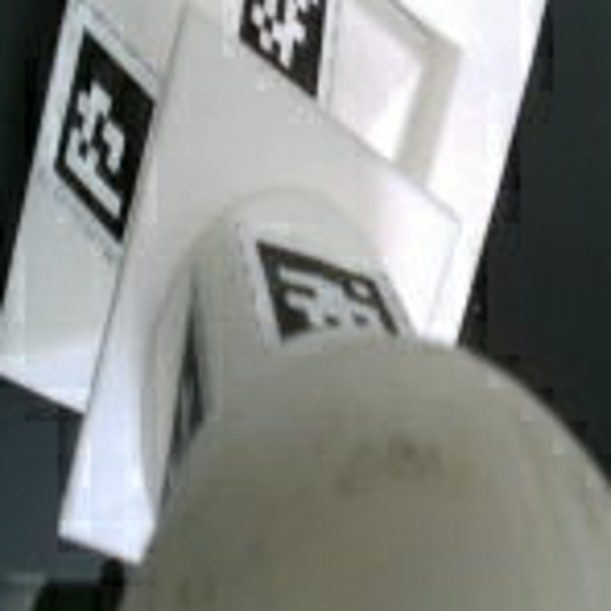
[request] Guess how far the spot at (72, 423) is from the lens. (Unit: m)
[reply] The camera is 0.182 metres from the spot at (72, 423).
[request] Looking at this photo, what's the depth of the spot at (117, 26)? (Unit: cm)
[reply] Looks like 14.7 centimetres.
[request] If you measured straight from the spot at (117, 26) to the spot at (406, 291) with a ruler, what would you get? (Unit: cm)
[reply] It's about 7.2 centimetres.
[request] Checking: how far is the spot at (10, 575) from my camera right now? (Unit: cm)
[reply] Looks like 18.3 centimetres.
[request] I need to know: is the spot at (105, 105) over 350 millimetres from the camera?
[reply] No.
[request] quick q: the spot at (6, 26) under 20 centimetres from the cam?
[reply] Yes.
